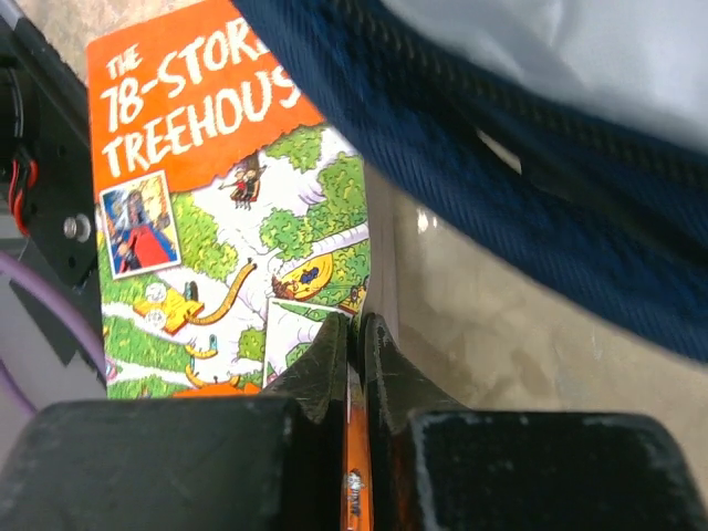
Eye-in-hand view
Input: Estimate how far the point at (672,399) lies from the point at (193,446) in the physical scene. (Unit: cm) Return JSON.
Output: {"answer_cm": 15.3}
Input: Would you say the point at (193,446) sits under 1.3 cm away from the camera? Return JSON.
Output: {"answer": false}
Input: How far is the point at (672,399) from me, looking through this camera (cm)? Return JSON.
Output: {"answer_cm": 13.5}
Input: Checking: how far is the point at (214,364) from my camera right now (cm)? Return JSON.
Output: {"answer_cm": 17.1}
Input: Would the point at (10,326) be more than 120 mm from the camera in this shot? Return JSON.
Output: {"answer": true}
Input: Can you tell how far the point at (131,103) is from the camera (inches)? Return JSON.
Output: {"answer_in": 7.1}
